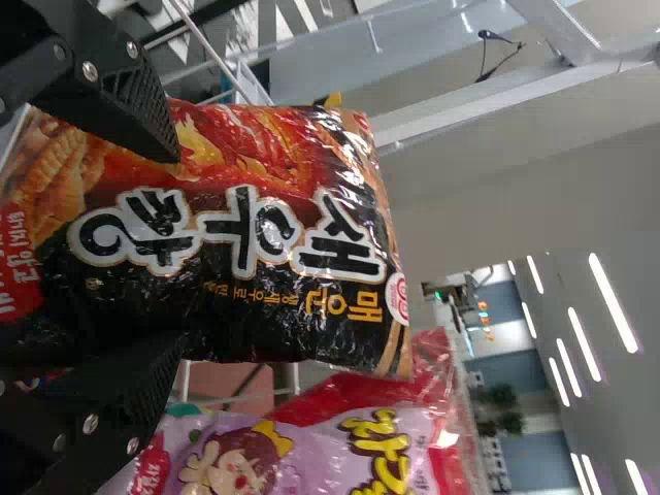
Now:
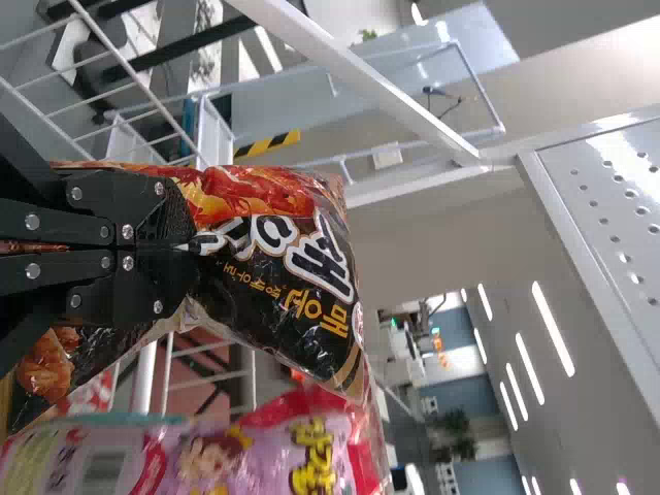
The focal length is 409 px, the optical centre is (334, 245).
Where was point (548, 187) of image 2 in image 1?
out of view
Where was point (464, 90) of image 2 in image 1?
[523, 36]
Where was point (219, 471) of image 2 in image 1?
[242, 491]
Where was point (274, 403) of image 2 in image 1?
[322, 390]
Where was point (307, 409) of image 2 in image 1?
[368, 399]
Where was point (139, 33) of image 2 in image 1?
[174, 0]
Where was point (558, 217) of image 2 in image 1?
out of view
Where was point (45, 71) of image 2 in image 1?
hidden
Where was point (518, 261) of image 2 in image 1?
[582, 227]
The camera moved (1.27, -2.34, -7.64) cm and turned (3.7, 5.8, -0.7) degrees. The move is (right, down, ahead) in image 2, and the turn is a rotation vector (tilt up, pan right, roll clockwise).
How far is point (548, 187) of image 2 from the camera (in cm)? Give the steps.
In image 1: out of view, so can't triangulate
Depth by eye ≈ 31.4 cm
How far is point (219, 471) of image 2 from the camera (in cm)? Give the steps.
In image 1: (242, 491)
Lens distortion: small
With the camera's turn undone = (242, 491) rotated by (-3.7, -5.8, 0.7) degrees = (189, 535)
Parallax in y = 535 − 471 = 64 px
Pixels from centre = 535 − 245 = 290 px
Depth = (focal length × move down − pixels from centre × move ahead) / parallax = (409 × (-2.34) − 290 × (-7.64)) / 64 = (-957.06 − (-2215.6)) / 64 = 1258.54 / 64 = 19.7 cm
